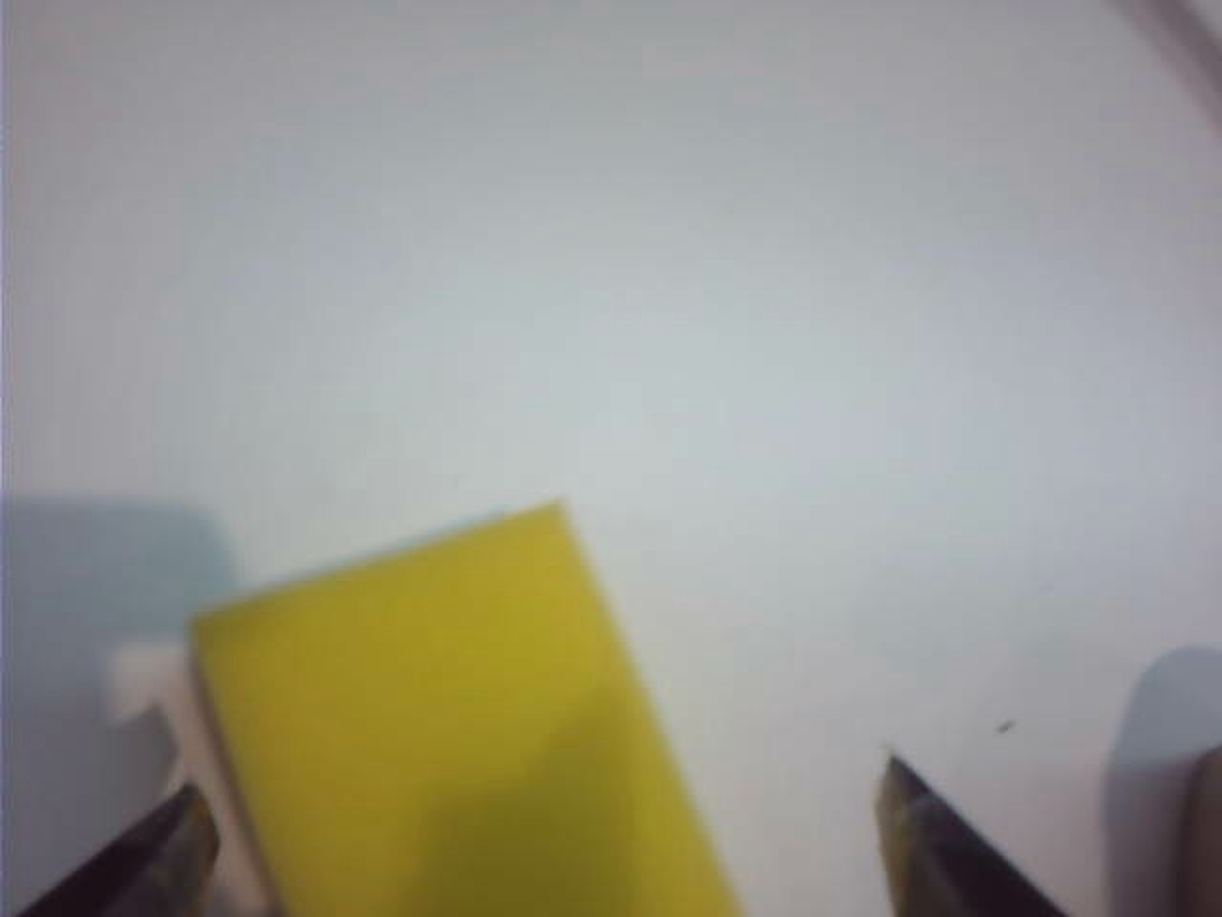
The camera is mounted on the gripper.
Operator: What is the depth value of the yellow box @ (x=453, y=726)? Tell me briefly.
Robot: Around 15.5 centimeters.
